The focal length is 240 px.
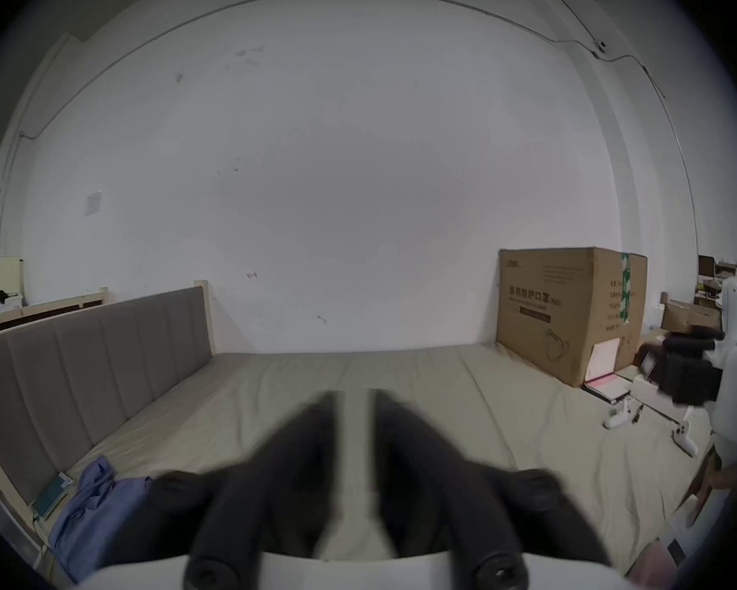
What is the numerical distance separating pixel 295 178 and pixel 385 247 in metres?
0.542

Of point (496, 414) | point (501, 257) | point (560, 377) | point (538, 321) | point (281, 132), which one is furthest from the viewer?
point (501, 257)

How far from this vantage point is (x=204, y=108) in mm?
908

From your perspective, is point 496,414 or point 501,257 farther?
point 501,257

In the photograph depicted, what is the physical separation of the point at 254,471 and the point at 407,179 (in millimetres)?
1207

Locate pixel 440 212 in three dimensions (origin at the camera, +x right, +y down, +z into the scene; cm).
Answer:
(35.5, -39.6, 110.9)

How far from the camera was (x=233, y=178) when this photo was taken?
0.996 metres

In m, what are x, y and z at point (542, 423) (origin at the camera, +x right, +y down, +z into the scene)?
(0.480, 0.347, 0.496)

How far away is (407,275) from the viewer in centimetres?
113.6

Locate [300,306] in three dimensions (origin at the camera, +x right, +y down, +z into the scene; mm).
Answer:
(-319, 55, 1110)

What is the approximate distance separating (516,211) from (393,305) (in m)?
0.868

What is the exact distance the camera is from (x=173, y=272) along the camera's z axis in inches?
40.21

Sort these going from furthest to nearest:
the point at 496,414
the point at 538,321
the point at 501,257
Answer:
the point at 501,257 → the point at 538,321 → the point at 496,414

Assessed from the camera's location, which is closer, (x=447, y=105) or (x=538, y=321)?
(x=538, y=321)

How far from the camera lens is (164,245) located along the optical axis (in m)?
0.996

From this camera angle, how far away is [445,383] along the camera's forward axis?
79.2 centimetres

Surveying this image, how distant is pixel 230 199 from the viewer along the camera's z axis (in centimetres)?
100.9

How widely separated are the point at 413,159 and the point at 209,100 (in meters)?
1.243

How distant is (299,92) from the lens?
37.78 inches

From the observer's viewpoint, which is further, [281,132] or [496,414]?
[281,132]

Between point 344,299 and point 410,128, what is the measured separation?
0.926 m

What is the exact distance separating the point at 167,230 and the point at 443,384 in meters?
1.514

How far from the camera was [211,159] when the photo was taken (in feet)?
3.170
